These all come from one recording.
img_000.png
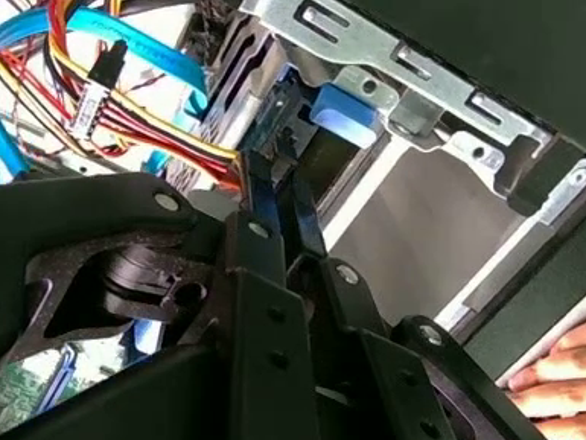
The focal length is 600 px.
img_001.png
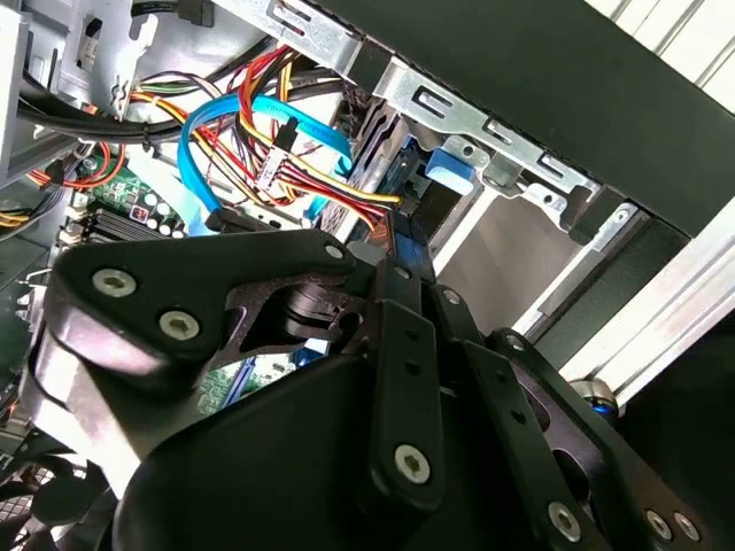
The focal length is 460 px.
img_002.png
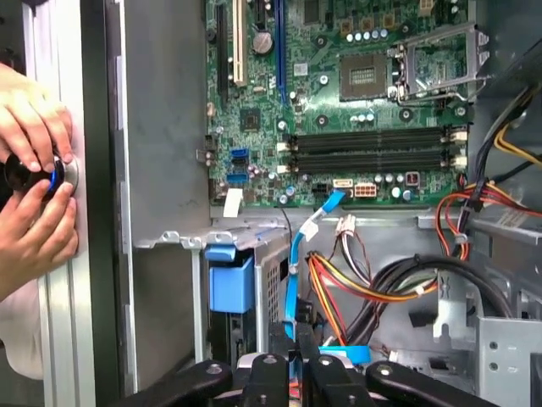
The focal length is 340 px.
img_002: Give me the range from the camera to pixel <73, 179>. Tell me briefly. About 0.422 meters from the camera.
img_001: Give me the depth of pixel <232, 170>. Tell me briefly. That's 0.241 meters.
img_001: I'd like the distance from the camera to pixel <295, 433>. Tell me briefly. Roughly 0.070 meters.
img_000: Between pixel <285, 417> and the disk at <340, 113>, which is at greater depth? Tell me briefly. The disk at <340, 113> sits farther back.
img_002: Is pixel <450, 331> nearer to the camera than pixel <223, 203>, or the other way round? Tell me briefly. That's pixel <450, 331>.
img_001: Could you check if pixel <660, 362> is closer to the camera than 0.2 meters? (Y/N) N.
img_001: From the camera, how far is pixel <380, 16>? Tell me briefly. Approximately 0.121 meters.
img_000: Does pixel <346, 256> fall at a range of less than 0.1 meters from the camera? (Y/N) N.
